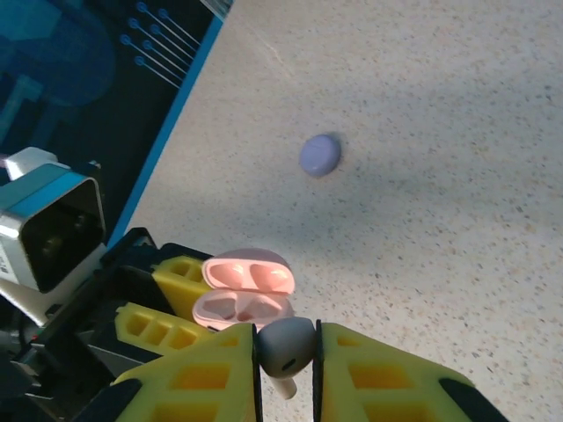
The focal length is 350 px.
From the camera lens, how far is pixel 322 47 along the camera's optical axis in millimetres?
478

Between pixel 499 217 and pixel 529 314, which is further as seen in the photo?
pixel 499 217

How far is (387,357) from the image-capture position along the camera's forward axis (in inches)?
2.75

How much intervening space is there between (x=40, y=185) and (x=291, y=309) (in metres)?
0.118

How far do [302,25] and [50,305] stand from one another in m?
0.512

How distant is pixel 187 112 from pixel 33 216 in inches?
23.28

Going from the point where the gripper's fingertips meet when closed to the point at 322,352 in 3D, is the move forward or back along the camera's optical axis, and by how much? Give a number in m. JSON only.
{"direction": "back", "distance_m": 0.021}

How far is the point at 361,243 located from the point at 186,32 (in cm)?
66.0

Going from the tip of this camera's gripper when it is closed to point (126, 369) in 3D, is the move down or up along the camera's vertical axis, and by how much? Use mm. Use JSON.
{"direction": "down", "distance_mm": 33}

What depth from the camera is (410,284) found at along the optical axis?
0.292m

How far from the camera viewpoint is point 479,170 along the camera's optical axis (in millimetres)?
287

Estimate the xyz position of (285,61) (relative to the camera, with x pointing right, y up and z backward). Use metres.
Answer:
(0.004, 0.233, -0.523)

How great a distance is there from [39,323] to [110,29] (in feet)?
2.177

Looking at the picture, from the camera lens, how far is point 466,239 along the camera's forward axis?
0.276 m

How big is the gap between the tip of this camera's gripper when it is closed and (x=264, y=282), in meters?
0.071

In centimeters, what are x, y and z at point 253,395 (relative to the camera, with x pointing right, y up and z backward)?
(-0.6, -3.5, -6.6)

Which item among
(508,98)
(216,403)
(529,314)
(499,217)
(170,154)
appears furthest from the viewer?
(170,154)

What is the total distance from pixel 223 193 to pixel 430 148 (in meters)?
0.293

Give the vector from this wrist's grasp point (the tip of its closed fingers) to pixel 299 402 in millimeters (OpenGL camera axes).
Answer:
(14, -141, -226)

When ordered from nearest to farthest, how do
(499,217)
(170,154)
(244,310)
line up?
(244,310)
(499,217)
(170,154)

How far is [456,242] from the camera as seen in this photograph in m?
0.280

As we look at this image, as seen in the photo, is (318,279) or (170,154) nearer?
(318,279)

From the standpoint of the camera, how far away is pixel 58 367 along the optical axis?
6.17 inches

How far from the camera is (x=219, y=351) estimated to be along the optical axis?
7.4 centimetres

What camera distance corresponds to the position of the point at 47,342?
150 millimetres

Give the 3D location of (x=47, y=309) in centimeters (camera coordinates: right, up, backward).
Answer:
(-11.6, -4.6, -16.7)

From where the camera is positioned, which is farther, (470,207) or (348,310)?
(348,310)
